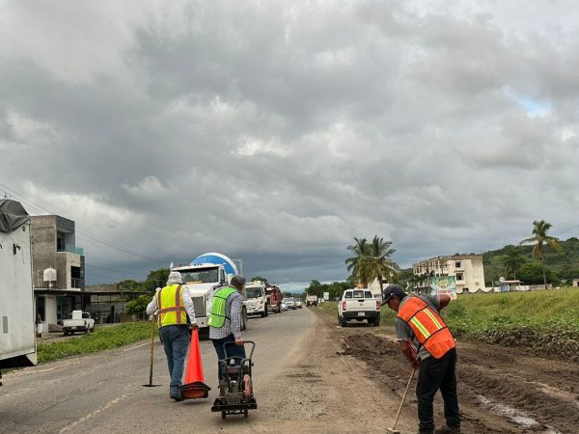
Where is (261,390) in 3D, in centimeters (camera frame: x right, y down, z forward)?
(-48, 304, 1033)

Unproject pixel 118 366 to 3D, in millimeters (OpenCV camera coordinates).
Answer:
(-4565, 4016, 15850)

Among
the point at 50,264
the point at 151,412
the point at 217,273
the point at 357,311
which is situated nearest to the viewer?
the point at 151,412

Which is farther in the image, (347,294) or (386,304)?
(347,294)

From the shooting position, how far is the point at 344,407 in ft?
28.1

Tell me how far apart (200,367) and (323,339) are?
13.6m

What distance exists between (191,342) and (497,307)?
3387 cm

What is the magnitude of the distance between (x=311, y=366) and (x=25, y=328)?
691cm

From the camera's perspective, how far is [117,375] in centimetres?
1369

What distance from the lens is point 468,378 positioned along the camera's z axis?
35.8 feet

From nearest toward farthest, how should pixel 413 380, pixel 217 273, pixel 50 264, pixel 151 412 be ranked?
pixel 151 412
pixel 413 380
pixel 217 273
pixel 50 264

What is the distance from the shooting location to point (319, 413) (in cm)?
816

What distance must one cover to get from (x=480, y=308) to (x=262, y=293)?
15.6m

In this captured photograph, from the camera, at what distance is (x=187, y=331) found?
960 centimetres

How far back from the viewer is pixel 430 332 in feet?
21.3

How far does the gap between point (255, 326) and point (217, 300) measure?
2584cm

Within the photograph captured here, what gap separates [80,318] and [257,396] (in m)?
39.8

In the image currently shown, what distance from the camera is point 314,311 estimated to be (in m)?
69.5

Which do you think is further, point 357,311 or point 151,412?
point 357,311

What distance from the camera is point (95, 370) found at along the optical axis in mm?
15158

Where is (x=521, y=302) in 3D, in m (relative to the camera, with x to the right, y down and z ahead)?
(14.53, 5.36, 36.71)

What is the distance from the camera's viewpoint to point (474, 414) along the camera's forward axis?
7.80m
